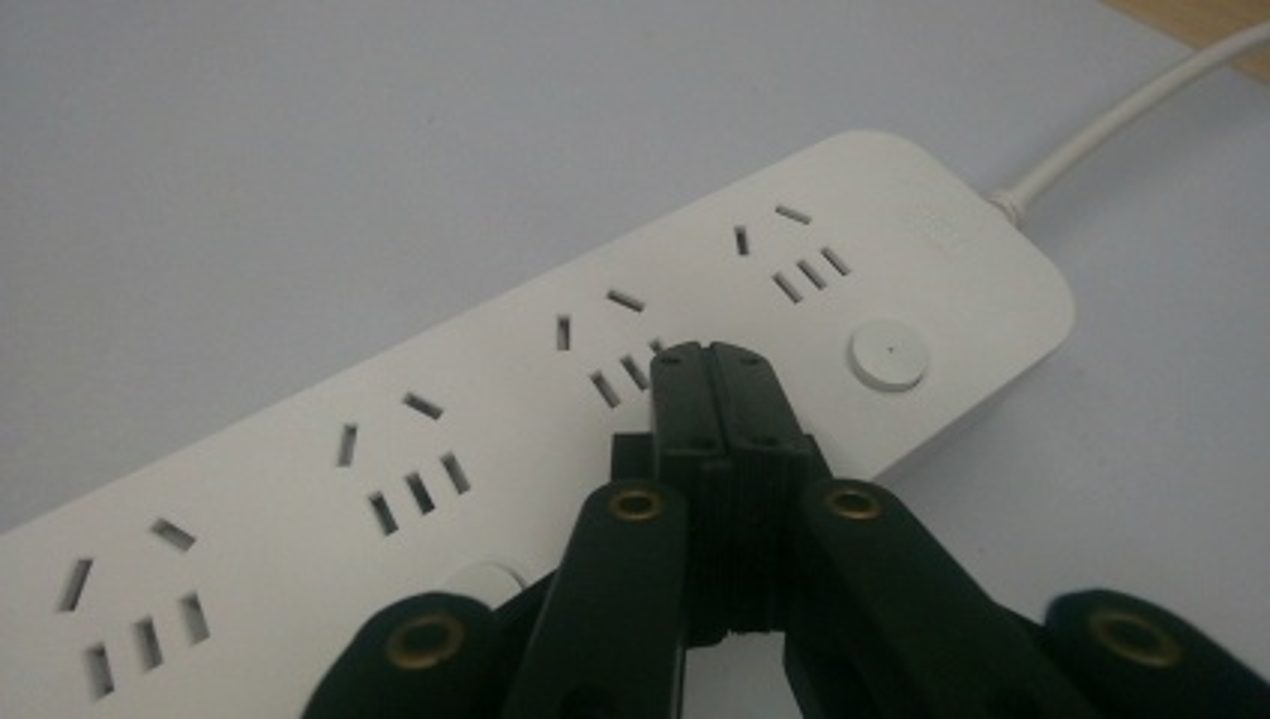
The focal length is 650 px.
In this photo, the way the power strip must go, left or right, to reach the round button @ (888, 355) is right.
Looking at the image, the round button is positioned relative to the power strip in this vertical direction: up.
